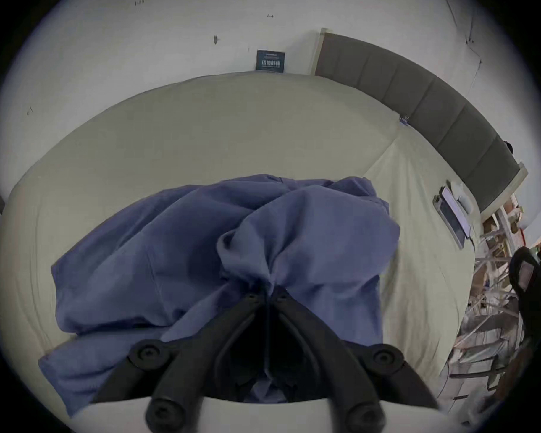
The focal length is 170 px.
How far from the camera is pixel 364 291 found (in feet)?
0.451

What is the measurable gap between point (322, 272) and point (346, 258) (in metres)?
0.024

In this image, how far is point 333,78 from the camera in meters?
0.643

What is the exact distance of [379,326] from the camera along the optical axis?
0.397 ft

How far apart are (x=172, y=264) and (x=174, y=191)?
78 mm

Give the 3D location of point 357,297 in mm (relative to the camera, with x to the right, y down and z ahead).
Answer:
(83, 77, 134)

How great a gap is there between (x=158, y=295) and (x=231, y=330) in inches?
3.29

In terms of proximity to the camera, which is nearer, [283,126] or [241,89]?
[283,126]

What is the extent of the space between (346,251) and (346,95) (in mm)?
644

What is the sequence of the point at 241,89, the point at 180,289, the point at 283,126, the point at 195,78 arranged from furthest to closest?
the point at 195,78
the point at 241,89
the point at 283,126
the point at 180,289

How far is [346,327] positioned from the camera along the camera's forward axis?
0.119 metres

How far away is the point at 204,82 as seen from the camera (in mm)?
439

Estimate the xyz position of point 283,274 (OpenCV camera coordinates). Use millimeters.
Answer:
(9, 38, 107)

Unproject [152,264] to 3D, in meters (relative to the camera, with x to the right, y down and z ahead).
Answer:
(-0.093, 0.038, 0.108)

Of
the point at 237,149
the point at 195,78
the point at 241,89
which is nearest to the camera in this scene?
the point at 237,149

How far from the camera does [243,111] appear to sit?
0.292 metres

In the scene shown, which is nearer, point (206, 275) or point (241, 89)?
point (206, 275)

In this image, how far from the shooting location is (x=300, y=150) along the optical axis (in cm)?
23.7

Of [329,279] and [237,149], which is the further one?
[237,149]

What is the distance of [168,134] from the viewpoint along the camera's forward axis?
0.743ft

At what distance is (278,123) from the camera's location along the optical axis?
27.8 cm

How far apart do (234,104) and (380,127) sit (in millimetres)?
396

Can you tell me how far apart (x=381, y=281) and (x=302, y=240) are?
123 millimetres
